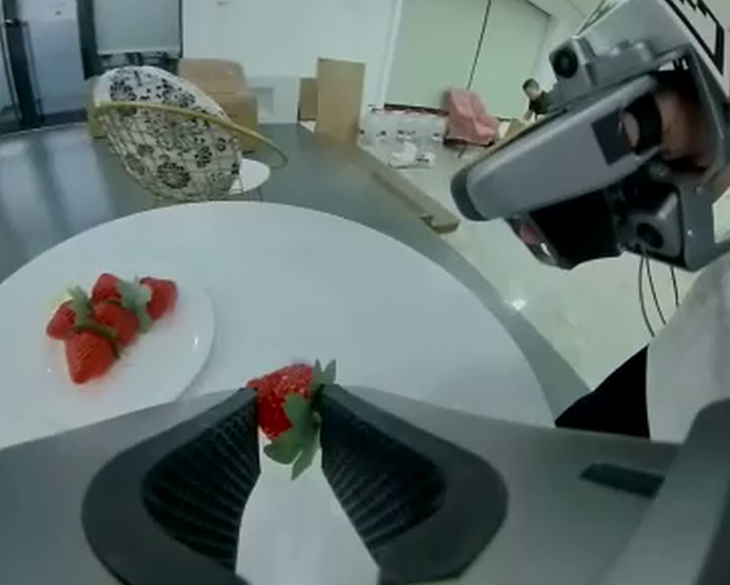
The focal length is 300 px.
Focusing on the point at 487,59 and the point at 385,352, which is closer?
the point at 385,352

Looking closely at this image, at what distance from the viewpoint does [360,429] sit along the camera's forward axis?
8.4 cm

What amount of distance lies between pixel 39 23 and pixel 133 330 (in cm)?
382.6

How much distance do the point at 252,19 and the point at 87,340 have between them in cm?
337.4

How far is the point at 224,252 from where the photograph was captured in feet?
0.91

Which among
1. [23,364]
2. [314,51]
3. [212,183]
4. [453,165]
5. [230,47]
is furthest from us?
[453,165]

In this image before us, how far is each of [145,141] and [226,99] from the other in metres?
1.63

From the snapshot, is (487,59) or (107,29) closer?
(107,29)

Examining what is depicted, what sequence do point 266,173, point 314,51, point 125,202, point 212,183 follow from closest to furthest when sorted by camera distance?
point 212,183, point 266,173, point 125,202, point 314,51

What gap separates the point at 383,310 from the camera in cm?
28.0

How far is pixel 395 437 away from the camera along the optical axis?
0.07 metres

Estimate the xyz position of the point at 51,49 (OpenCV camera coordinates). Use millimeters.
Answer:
(-2887, -2302, 1301)

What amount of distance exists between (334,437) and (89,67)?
3767 millimetres

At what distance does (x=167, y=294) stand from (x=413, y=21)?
4459mm

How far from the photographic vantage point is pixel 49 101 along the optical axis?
5.293 ft

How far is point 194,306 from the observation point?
0.21 metres

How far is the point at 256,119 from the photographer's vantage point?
193.5cm

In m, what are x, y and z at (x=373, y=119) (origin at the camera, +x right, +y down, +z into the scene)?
(0.180, -2.075, 3.370)

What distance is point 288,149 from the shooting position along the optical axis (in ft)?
7.78

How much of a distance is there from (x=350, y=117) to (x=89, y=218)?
295.8cm

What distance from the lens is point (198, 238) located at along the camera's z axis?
11.08 inches

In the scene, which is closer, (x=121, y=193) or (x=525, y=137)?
(x=525, y=137)

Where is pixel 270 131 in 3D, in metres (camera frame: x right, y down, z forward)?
(-0.896, -1.618, 2.664)
